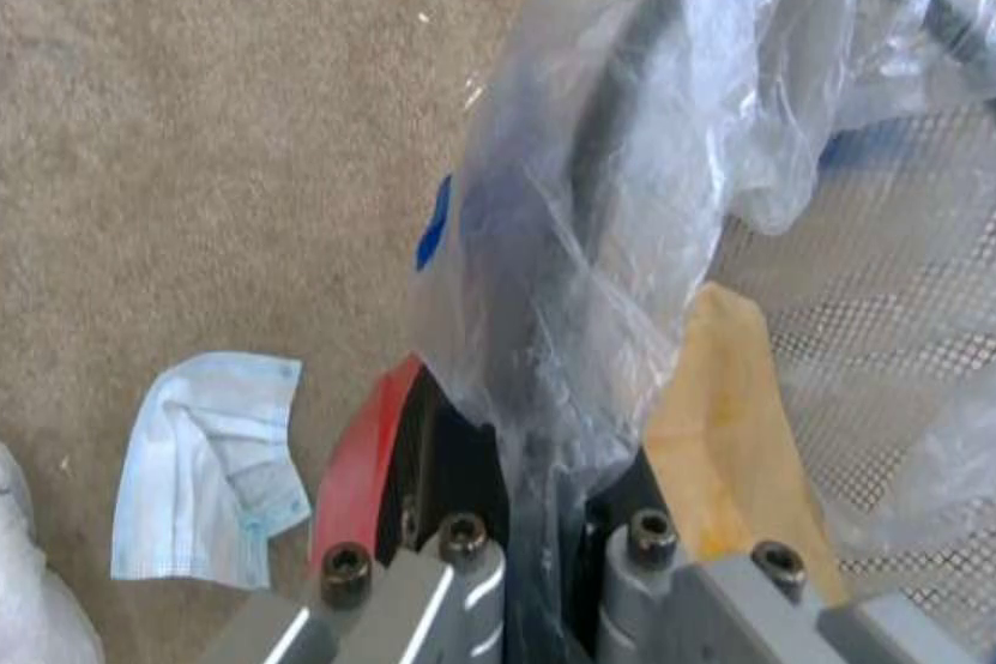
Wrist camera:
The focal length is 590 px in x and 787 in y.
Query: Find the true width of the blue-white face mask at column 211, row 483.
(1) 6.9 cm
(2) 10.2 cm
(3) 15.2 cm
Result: 2
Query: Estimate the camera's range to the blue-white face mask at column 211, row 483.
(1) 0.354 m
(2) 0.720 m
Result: 1
